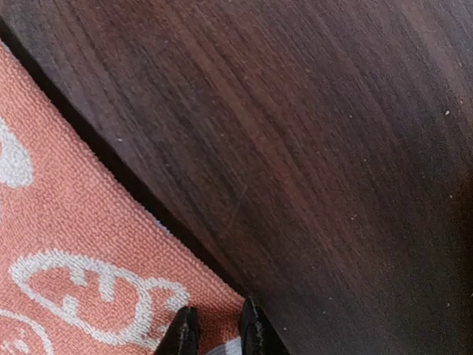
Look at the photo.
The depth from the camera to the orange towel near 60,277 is 8.7 centimetres.
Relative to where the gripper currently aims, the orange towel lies 5.6 centimetres left and 1.6 centimetres up.
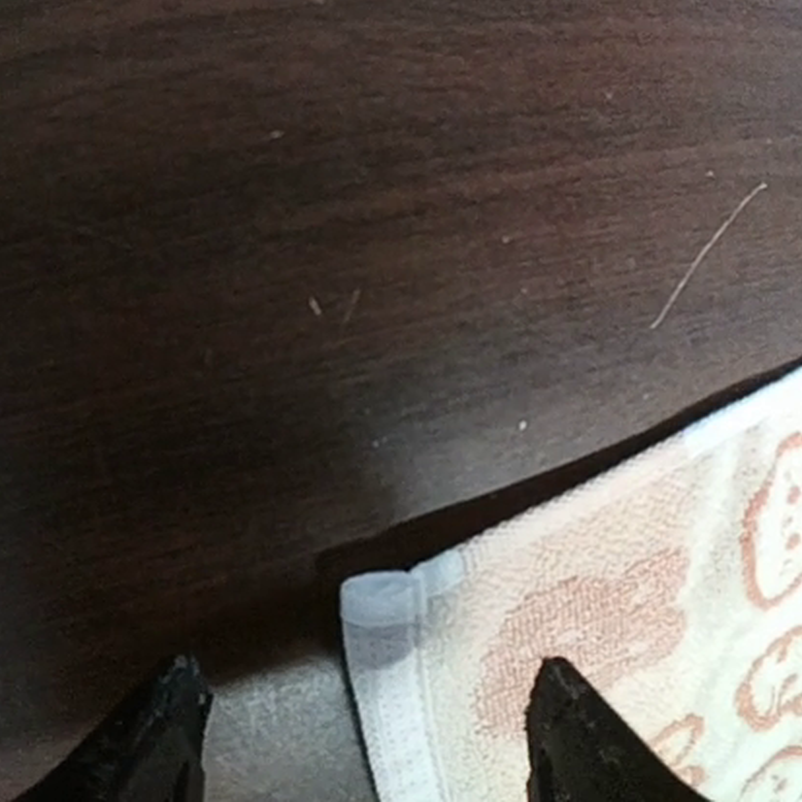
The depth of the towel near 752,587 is 14.6 centimetres.
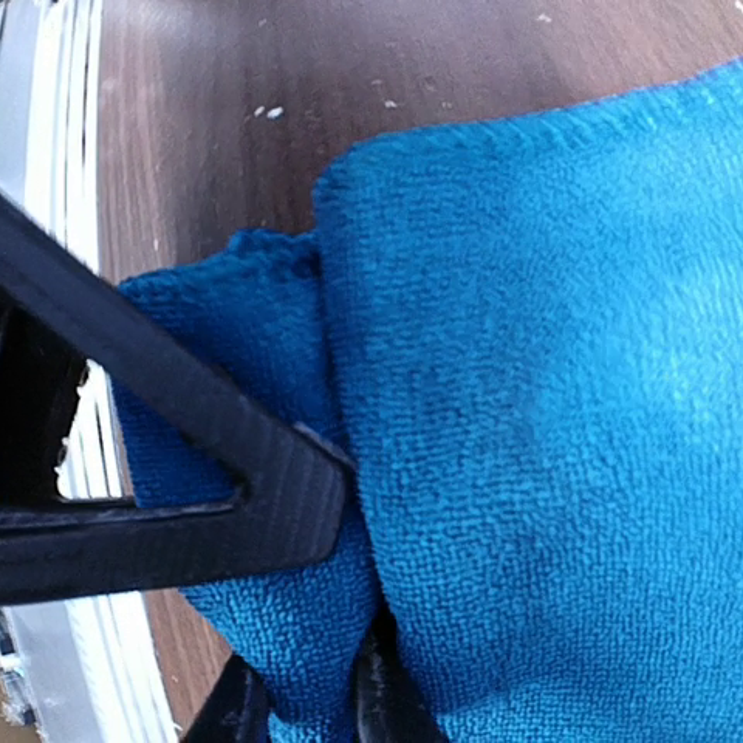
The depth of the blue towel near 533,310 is 6.3 centimetres.
